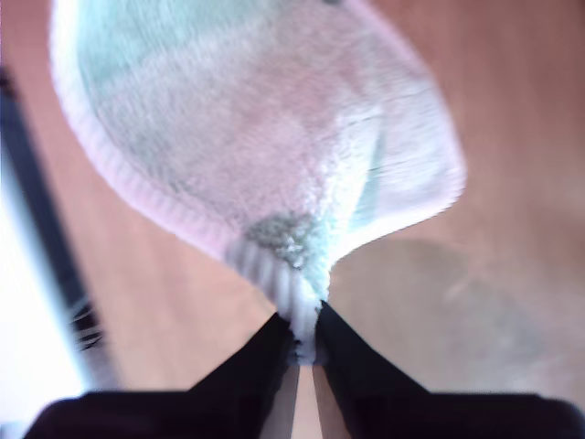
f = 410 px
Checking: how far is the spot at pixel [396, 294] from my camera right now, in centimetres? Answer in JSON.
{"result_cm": 31.4}
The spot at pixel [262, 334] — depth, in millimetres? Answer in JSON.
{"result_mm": 102}
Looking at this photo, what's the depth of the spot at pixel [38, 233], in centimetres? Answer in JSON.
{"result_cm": 28.7}
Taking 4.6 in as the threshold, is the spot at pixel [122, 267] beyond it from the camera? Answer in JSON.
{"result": true}
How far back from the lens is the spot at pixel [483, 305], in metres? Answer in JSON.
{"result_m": 0.322}
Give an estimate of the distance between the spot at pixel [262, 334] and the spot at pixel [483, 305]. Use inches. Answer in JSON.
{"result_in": 10.6}
